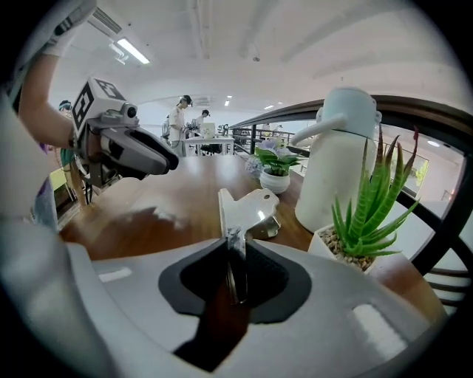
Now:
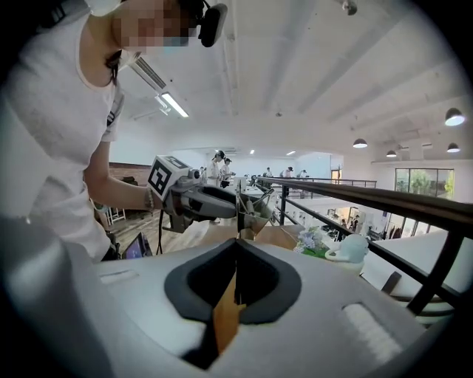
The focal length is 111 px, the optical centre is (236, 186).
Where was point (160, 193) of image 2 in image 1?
moved
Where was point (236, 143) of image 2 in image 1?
[207, 91]
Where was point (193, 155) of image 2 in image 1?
[156, 108]
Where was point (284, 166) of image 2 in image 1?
hidden
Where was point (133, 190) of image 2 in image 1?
moved
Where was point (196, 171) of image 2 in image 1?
moved
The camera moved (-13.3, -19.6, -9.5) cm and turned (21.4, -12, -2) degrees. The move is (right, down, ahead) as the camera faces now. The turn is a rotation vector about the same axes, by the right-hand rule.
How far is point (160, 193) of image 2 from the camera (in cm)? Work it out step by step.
Same point in image 1: it moved, so can't triangulate
Depth by eye ~ 18.2 cm
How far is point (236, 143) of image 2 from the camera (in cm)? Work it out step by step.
Same point in image 1: (207, 91)
Lens distortion: too large to triangulate
Depth by eye ~ 399.8 cm
